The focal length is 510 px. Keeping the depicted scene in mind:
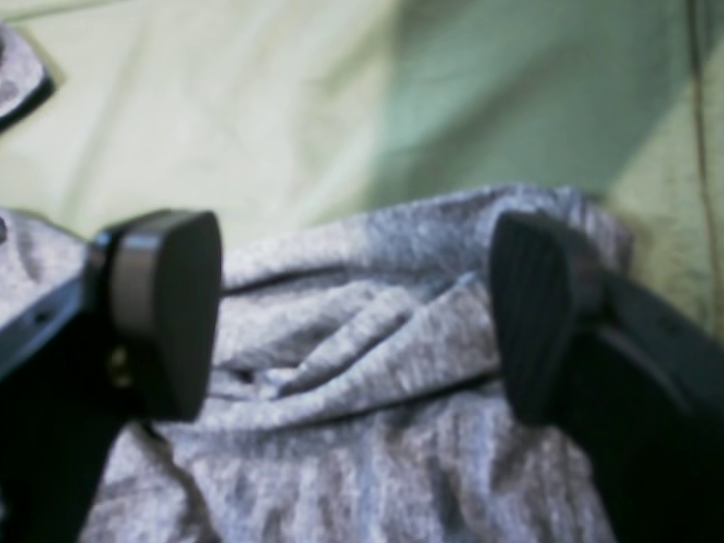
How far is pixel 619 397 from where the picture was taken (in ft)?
0.229

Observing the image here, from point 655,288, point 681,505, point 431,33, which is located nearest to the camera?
point 681,505

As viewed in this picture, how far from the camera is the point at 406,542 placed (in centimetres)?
17.3

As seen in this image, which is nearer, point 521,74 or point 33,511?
point 33,511

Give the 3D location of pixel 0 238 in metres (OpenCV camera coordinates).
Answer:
(-0.214, -0.020, 0.293)

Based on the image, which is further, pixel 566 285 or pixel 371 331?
pixel 371 331

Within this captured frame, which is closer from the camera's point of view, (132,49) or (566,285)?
(566,285)

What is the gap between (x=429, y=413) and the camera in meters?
0.186

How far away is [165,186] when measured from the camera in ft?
0.918

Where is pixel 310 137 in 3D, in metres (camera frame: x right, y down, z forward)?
(-0.027, -0.068, 0.258)

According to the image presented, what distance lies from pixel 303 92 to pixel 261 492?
19.7cm

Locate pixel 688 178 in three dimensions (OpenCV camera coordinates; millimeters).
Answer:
(120, -34, 189)

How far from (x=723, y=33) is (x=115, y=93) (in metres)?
0.326

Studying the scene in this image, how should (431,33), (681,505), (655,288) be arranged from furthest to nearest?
1. (431,33)
2. (655,288)
3. (681,505)

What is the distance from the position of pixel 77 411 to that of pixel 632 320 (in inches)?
3.19

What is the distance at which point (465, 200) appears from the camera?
0.199 metres

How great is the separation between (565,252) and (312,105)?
0.213 meters

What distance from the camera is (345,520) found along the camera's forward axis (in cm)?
18.3

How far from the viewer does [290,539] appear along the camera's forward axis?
7.30 inches

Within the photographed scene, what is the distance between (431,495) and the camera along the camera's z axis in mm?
175

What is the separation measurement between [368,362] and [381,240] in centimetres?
4.8

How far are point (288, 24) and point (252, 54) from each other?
0.027 m

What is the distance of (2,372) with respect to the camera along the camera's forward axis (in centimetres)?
6.0
